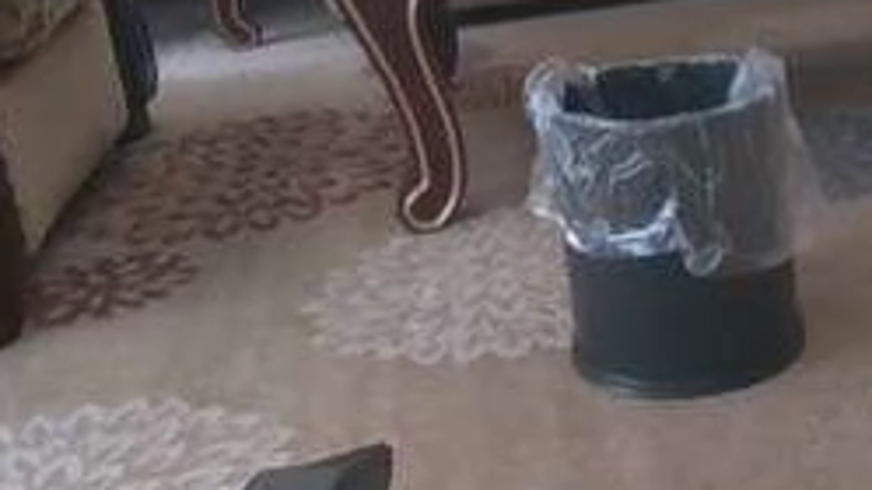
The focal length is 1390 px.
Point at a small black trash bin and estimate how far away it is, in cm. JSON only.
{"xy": [663, 155], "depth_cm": 118.6}
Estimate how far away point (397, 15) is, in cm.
167.0
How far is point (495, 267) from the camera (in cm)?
160.6
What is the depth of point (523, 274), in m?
1.585
